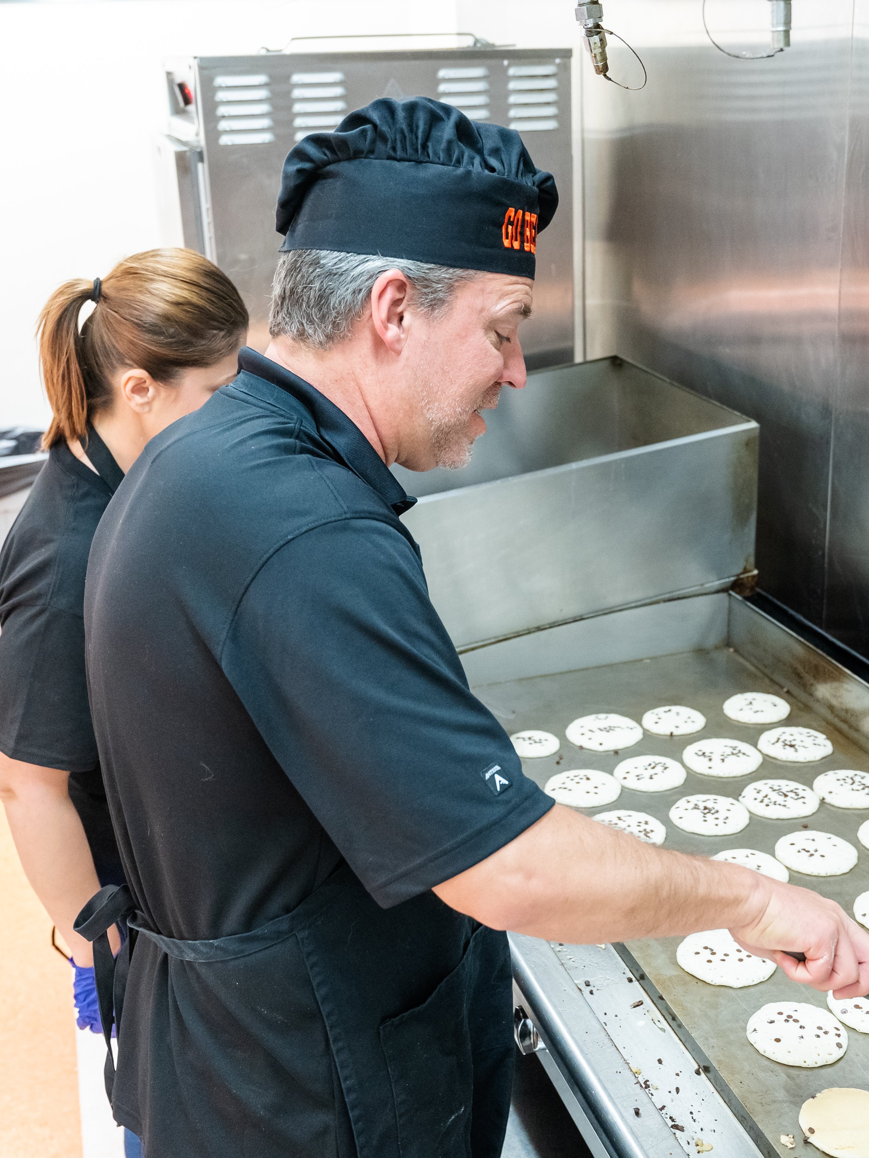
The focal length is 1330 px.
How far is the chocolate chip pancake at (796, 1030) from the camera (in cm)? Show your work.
Edge pixels: (746, 1028), (846, 1039)
Actual span ≈ 12.3 cm
Apparent span = sqrt((846 - 746)^2 + (1039 - 1028)^2) = 101 px
Distance from the camera = focal length * actual span / apparent span = 1330 * 12.3 / 101 = 162.0 cm
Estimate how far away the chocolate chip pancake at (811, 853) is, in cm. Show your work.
Edge pixels: (775, 845), (858, 859)
Actual span ≈ 12.4 cm
Apparent span = sqrt((858 - 775)^2 + (859 - 845)^2) = 84 px
Distance from the camera = focal length * actual span / apparent span = 1330 * 12.4 / 84 = 196.3 cm
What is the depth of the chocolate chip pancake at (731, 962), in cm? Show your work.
Edge pixels: (688, 935), (758, 984)
Actual span ≈ 11.3 cm
Apparent span = sqrt((758 - 688)^2 + (984 - 935)^2) = 85 px
Distance from the camera = focal length * actual span / apparent span = 1330 * 11.3 / 85 = 176.8 cm
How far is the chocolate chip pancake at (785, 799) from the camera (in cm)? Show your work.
Edge pixels: (739, 799), (820, 799)
Actual span ≈ 12.8 cm
Apparent span = 820 - 739 = 81 px
Distance from the camera = focal length * actual span / apparent span = 1330 * 12.8 / 81 = 210.2 cm
